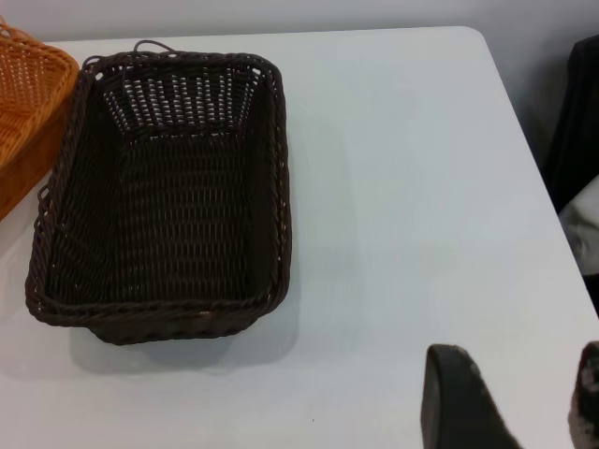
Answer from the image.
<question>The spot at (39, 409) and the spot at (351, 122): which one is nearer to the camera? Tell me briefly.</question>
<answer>That's the spot at (39, 409).</answer>
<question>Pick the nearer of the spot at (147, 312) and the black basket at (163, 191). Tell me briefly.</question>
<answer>Going with the spot at (147, 312).</answer>
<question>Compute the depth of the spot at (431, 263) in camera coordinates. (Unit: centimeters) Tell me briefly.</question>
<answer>About 53.8 cm.</answer>
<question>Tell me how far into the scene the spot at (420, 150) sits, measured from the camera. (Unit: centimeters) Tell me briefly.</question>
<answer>Depth: 61.3 cm.</answer>
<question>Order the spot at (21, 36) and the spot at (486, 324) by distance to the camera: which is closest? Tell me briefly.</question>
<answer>The nearer one is the spot at (486, 324).</answer>
